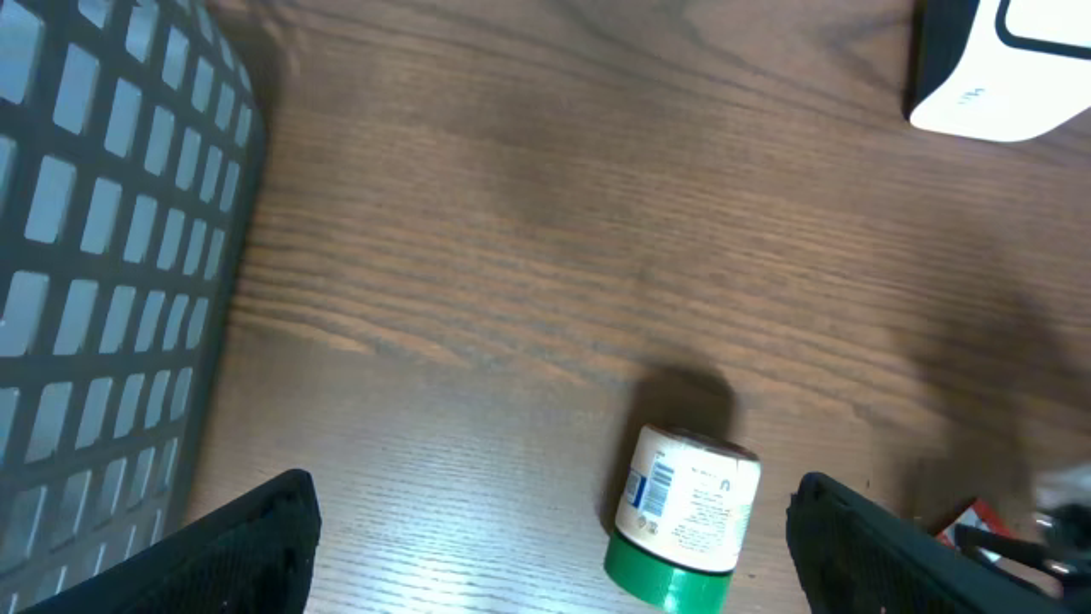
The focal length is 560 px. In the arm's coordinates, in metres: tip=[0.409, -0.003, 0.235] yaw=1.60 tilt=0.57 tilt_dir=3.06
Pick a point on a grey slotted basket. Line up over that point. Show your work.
Grey slotted basket: pixel (133, 142)
Spot straight below the gripper: (519, 405)
Gap right in the image ~ -0.147 m
Gap up in the image ~ 0.105 m
Image right, in the arm's axes = (cos(yaw), sin(yaw)) = (cos(1.60), sin(1.60)) = (-0.029, 1.000)
Image up, in the arm's axes = (-sin(yaw), cos(yaw)) = (-1.000, -0.029)
Move = gap right * image right + gap up * image up = -0.147 * (-0.029, 1.000) + 0.105 * (-1.000, -0.029) = (-0.101, -0.150) m
Goal = tip + move = (0.409, -0.003) + (-0.101, -0.150) = (0.308, -0.153) m
Distance to move = sqrt((-0.101)**2 + (-0.150)**2) = 0.181 m
Already lined up (within 0.02 m)? 0.181 >= 0.02, so no
